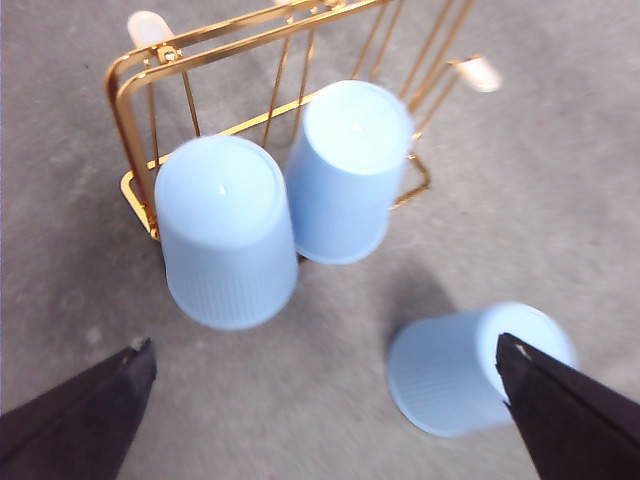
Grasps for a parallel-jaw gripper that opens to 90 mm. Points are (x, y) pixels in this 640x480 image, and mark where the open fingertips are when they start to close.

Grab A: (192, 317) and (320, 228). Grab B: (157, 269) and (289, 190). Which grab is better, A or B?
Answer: B

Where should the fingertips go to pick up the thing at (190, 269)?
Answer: [[133, 229], [304, 236]]

